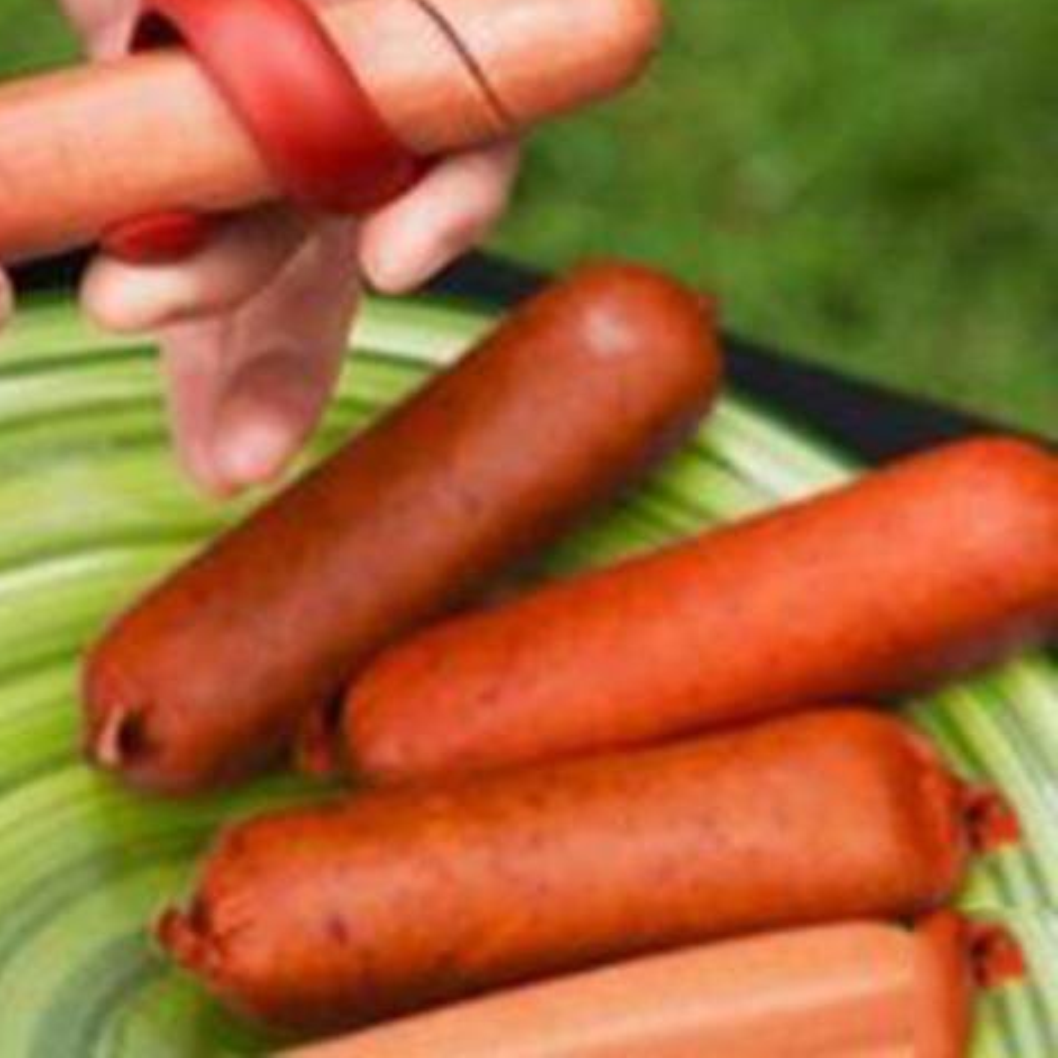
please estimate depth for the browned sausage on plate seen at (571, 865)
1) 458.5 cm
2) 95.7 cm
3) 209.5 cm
2) 95.7 cm
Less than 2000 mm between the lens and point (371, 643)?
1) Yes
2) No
1) Yes
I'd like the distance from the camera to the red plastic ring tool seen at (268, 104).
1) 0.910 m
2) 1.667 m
1) 0.910 m
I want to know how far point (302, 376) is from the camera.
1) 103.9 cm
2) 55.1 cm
1) 103.9 cm
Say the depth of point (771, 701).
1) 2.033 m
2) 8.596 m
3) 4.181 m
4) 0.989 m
4) 0.989 m
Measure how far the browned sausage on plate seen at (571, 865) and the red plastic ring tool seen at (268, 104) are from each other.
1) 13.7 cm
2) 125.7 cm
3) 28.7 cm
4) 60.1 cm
1) 13.7 cm
